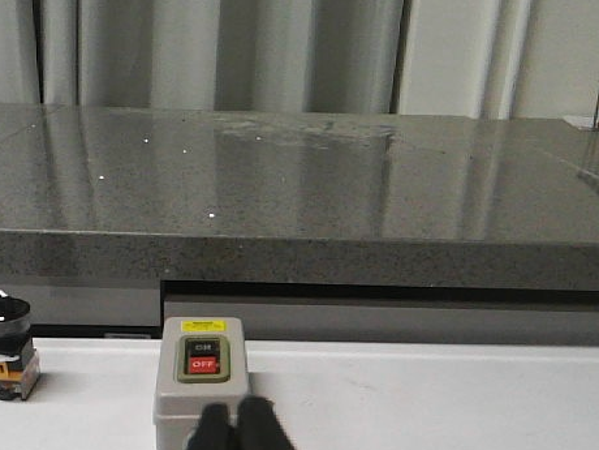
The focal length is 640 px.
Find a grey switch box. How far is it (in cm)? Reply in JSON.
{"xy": [203, 373], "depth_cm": 39.8}
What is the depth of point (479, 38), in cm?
104.4
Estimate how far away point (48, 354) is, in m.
0.514
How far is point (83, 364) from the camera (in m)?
0.502
